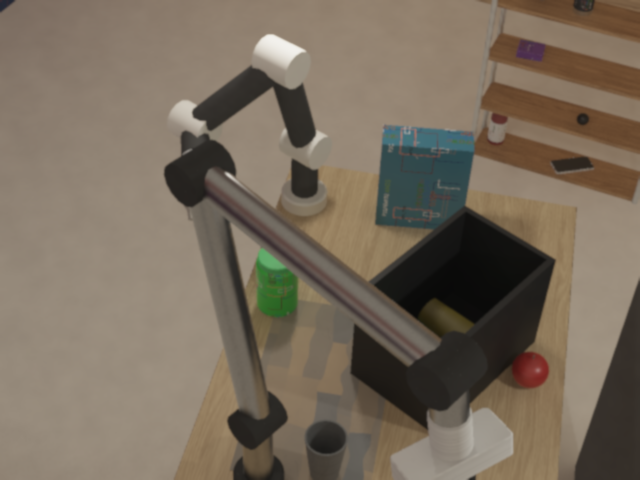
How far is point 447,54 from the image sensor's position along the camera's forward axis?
4.33 meters

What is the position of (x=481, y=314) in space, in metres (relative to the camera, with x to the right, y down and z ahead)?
(0.311, 0.143, 2.060)

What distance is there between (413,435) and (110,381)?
1.46 meters

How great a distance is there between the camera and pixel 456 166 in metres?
2.11

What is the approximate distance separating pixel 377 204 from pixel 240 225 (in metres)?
0.89

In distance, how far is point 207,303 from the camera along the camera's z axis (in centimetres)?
332.1

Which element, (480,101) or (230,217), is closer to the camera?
(230,217)

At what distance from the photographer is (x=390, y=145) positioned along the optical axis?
2087 mm

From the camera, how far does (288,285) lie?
1.98m

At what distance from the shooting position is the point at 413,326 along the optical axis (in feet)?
4.05

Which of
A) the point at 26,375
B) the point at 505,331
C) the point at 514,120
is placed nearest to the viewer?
the point at 505,331

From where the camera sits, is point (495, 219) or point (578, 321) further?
point (578, 321)

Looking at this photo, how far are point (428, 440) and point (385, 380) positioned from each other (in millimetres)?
563

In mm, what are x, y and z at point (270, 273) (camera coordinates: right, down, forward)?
(-91, 61, 1960)

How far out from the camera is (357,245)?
2.19 meters

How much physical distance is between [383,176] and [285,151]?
206 mm

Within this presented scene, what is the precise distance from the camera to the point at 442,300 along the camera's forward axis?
2.08 metres
